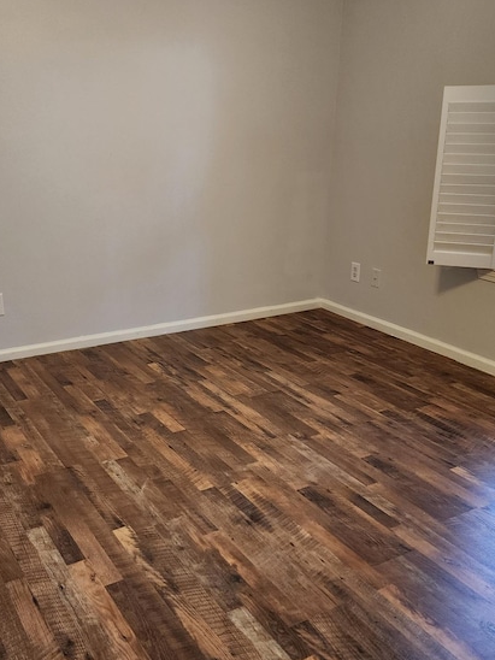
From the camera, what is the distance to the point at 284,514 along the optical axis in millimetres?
2478

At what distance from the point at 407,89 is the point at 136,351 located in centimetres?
235

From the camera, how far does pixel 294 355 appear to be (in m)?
4.11

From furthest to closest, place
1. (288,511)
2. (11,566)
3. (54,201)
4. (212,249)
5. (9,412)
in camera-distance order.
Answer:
(212,249)
(54,201)
(9,412)
(288,511)
(11,566)

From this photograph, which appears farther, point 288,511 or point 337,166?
point 337,166

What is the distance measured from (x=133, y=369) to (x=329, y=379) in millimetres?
1125

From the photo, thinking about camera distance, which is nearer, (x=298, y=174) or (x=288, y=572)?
(x=288, y=572)

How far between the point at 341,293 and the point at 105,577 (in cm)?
323

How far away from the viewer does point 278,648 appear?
186cm

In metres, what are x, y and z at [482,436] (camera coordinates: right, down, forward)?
(1.10, 0.50, 3.17)

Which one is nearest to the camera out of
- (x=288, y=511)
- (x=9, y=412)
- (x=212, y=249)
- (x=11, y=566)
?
(x=11, y=566)

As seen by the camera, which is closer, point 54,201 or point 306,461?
point 306,461

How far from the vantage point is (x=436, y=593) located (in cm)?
211

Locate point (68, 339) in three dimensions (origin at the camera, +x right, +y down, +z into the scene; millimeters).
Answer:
(-1113, 56, 4031)

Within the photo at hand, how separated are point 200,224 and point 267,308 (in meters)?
0.86

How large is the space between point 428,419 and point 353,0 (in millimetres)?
2899

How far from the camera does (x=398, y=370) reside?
3.94 meters

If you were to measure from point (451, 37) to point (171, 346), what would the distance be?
2.46 meters

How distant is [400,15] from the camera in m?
4.14

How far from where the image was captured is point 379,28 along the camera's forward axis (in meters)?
4.29

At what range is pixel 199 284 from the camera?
14.6 feet

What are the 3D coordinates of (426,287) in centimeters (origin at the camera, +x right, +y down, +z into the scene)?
(113, -27, 424)

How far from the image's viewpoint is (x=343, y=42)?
15.0 feet
